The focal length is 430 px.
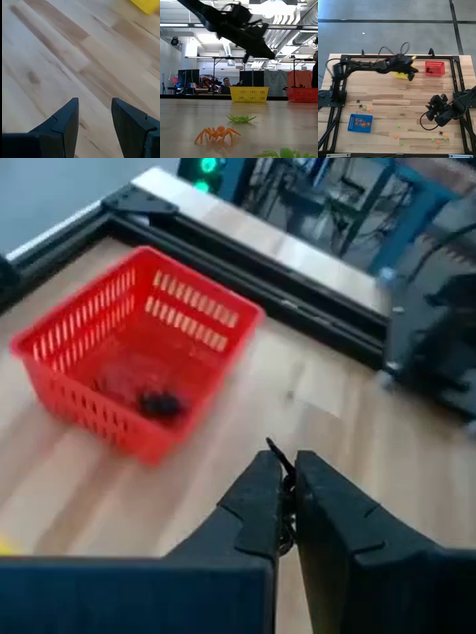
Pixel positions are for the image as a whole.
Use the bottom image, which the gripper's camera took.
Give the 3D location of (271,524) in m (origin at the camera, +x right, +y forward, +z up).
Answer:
(0.005, 0.067, -0.020)

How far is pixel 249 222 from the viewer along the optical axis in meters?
0.553

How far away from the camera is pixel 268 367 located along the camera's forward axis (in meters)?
0.389

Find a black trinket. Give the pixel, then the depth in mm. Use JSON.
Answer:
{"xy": [158, 403], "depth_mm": 319}

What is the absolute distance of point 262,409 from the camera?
35.3cm

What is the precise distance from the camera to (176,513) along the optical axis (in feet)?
0.895

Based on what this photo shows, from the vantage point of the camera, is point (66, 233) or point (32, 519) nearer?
point (32, 519)

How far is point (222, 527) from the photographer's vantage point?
0.066 meters

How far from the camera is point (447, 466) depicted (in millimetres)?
384

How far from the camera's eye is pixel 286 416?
0.357 metres

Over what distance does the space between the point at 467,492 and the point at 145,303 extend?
32.7cm

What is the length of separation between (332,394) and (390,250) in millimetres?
1164

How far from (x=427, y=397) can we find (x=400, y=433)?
73 millimetres

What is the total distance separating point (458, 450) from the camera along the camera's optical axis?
40.2 centimetres

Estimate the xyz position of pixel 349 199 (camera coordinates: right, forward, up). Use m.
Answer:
(0.610, 2.319, 1.071)

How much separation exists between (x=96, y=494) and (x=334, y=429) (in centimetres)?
20.2

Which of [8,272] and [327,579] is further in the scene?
[8,272]
